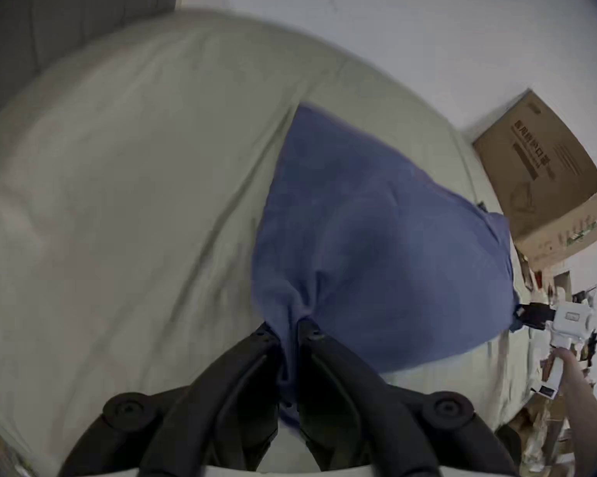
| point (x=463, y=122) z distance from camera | 30.6 in |
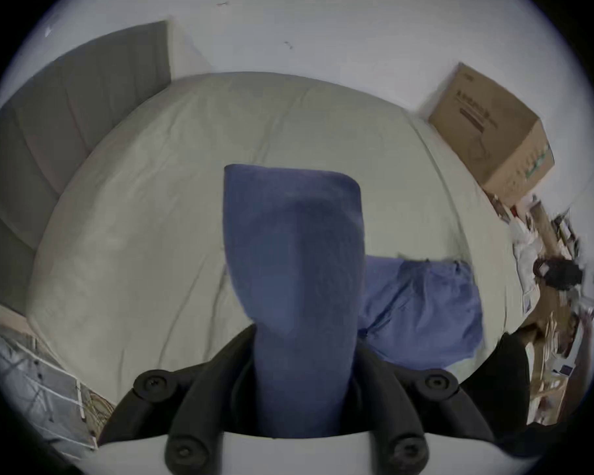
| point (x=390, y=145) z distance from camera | 18.1 in |
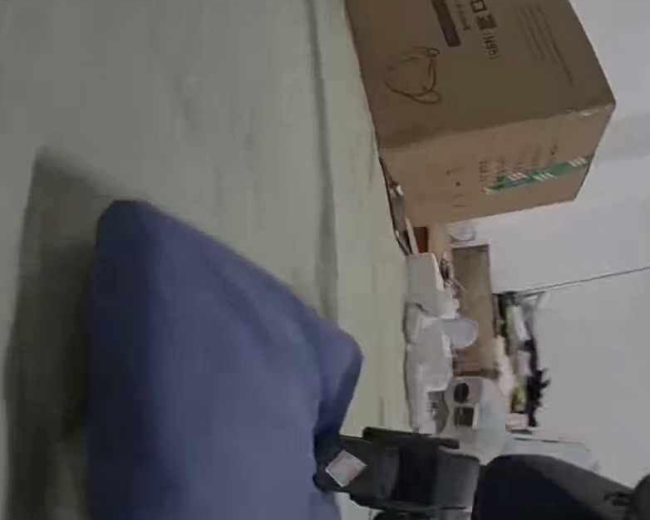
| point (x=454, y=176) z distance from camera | 41.5 in |
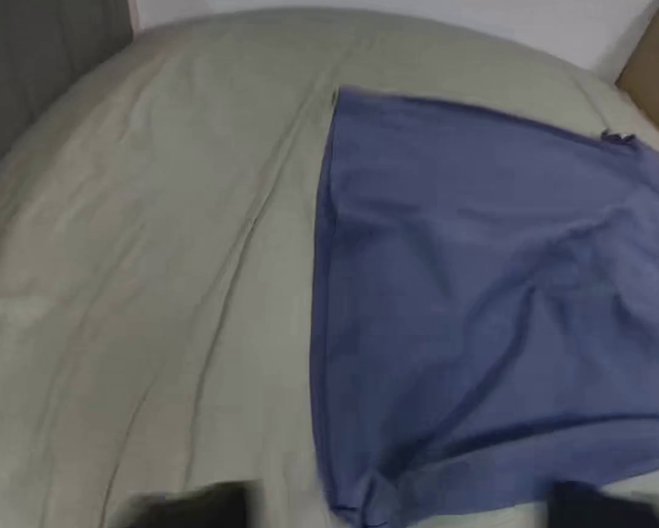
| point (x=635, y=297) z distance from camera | 9.8 in |
